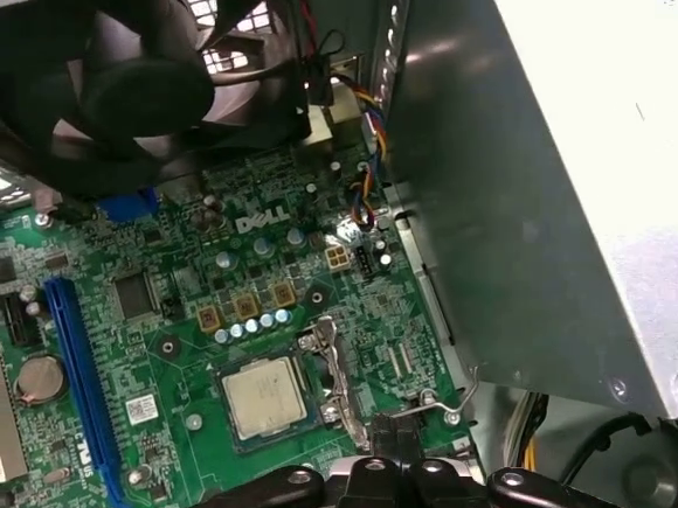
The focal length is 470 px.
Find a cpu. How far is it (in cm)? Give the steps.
Position in the image: (263, 396)
Edge pixels: (253, 363), (275, 432)
Size in the image = sqrt((275 - 253)^2 + (432 - 363)^2) = 72 px
Real size: about 3.4 cm
Distance from the camera = focal length * real size / size in the image = 470 * 3.4 / 72 = 22.2 cm
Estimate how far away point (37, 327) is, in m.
0.219
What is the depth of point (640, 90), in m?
0.097
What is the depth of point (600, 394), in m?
0.111
